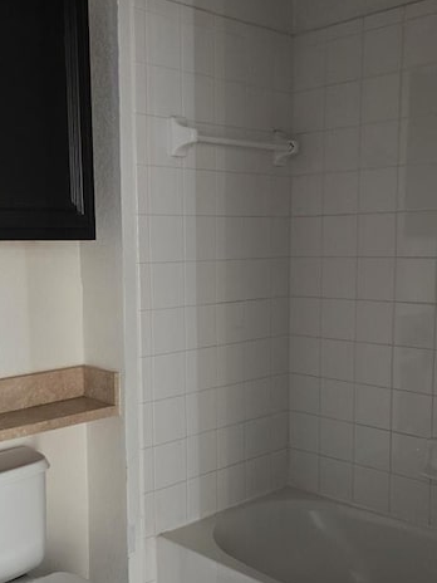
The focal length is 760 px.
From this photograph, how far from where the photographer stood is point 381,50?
265cm

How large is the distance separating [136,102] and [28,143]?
1.47ft

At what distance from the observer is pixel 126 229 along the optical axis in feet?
7.81

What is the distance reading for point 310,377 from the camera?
2932 mm

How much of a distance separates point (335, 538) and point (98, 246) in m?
1.37

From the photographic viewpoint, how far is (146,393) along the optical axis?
247cm

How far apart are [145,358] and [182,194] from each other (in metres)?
0.56

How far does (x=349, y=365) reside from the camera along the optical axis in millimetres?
2795

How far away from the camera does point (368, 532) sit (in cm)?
268

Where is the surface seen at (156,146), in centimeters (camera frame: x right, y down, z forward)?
(-20, -46, 245)

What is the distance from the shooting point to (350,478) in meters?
2.81

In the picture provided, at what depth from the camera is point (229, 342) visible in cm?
273

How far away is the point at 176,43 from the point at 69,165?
0.61 metres

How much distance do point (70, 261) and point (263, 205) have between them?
0.77m

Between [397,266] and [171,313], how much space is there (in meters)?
0.80

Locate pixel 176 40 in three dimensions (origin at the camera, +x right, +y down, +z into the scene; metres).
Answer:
(-0.14, -0.80, 2.49)

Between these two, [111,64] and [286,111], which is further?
[286,111]

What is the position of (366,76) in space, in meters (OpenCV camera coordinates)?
(0.51, -0.75, 2.70)

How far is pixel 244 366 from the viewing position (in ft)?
9.18

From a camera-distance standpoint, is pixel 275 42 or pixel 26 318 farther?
pixel 275 42
